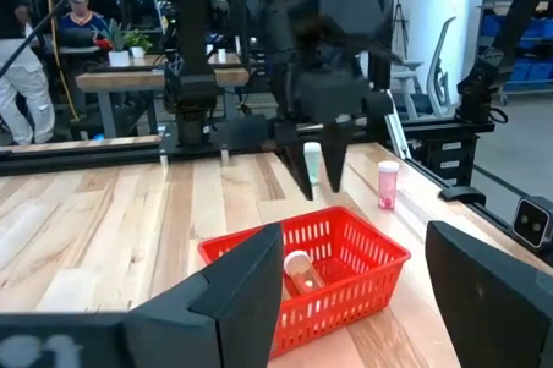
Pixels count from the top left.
shift to point the jaws at the basket near (359, 258) (centimeters; count right and down as positive):
2.5, 15.7
the basket near (359, 258) forward offset from fingertips along the gripper's pointing direction (centimeters):
24.1
